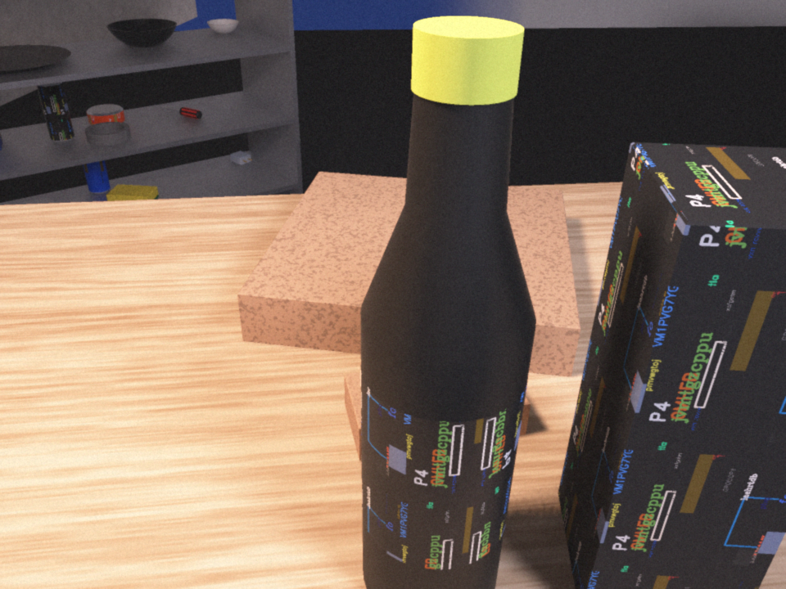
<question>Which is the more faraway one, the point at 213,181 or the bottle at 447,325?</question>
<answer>the point at 213,181</answer>
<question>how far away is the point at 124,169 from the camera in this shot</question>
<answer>2430 mm</answer>
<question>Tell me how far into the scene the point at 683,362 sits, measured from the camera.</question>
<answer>217 mm</answer>
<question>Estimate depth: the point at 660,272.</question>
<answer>211 mm</answer>
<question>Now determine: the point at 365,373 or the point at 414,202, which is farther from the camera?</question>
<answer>the point at 365,373</answer>
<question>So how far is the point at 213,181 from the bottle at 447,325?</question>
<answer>1764 mm</answer>
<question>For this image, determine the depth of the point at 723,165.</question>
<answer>230 mm</answer>
